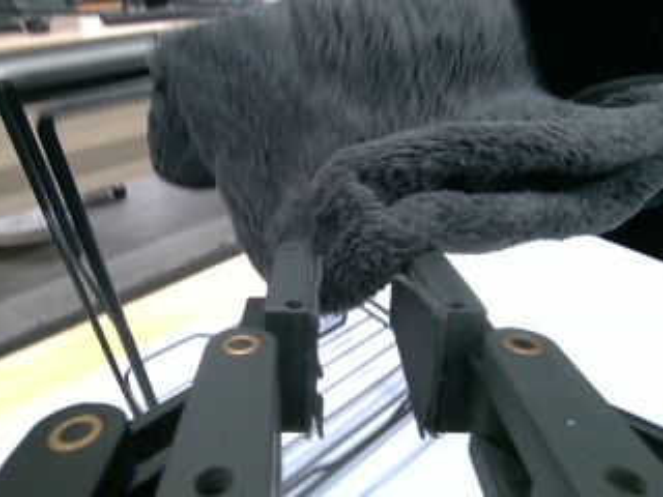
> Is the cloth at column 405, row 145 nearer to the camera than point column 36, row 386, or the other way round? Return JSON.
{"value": "cloth at column 405, row 145"}
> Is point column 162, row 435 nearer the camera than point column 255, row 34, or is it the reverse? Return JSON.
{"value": "point column 162, row 435"}
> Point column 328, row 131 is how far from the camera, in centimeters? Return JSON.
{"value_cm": 15.2}
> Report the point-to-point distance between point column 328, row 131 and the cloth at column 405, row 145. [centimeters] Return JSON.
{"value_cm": 3.9}
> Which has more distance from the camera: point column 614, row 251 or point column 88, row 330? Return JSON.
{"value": "point column 614, row 251"}
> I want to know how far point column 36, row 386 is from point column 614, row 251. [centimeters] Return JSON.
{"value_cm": 60.9}
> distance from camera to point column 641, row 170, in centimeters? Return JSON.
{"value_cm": 14.5}
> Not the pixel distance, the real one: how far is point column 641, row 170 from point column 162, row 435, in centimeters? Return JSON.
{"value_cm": 15.5}
